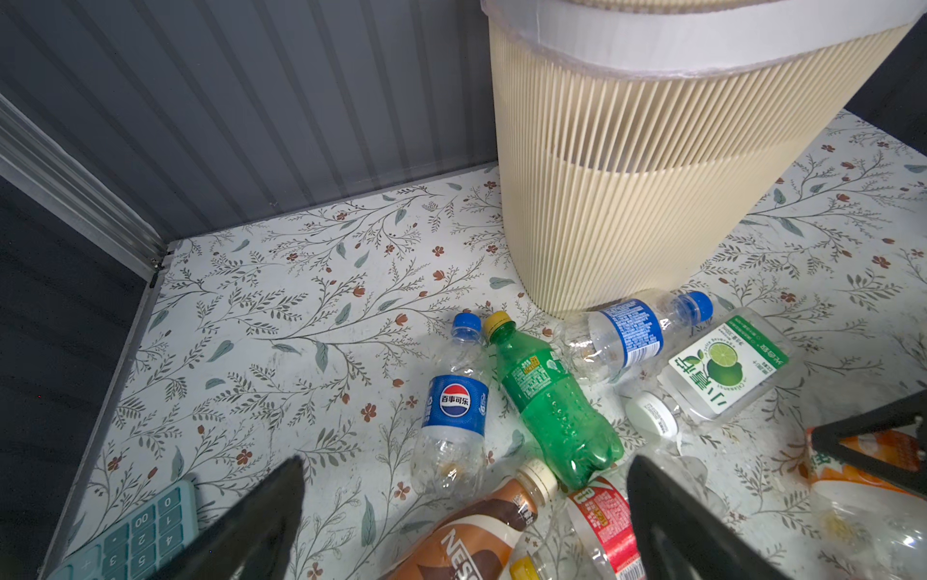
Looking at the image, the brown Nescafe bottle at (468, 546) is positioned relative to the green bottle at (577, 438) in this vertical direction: down.
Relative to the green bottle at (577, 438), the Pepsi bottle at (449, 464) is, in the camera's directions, 4 in to the left, 1 in down and 0 in back.
